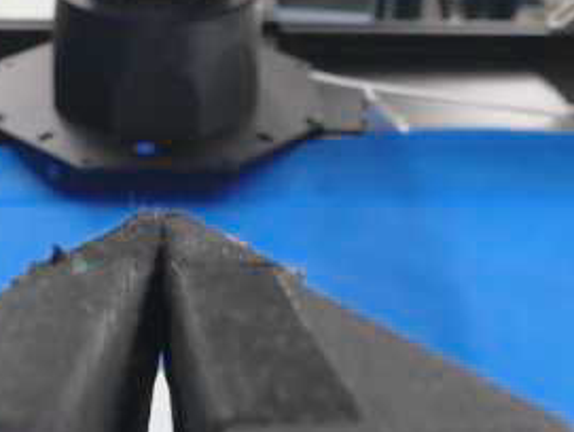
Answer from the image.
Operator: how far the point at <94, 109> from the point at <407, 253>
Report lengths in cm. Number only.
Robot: 20.2
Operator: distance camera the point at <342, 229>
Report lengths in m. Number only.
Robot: 0.728
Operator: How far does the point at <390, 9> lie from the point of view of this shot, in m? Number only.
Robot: 1.406
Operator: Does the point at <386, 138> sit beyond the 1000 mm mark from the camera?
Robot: no
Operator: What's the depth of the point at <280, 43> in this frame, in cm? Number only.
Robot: 95.4
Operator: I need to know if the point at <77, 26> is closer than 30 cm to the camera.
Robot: no
